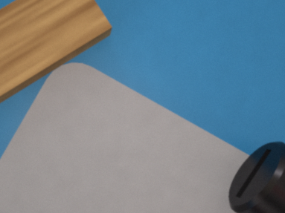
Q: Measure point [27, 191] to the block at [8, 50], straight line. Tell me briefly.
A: ~5.2 centimeters
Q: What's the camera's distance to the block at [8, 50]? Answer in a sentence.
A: It's 13.5 centimeters away.
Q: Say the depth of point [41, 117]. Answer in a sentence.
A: That's 14.6 centimeters.
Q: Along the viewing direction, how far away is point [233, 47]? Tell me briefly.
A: Approximately 16.1 centimeters.
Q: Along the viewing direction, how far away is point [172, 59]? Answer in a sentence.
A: The depth is 15.7 centimeters.
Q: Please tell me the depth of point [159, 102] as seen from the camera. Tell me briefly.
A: Depth: 15.6 centimeters.
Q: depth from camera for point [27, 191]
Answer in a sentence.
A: I'd estimate 14.5 centimeters.
